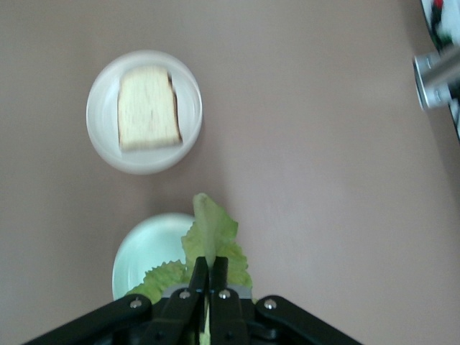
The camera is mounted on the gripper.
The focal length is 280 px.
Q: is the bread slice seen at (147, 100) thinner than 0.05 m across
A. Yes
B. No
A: B.
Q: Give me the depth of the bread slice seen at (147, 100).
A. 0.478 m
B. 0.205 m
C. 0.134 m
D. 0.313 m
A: A.
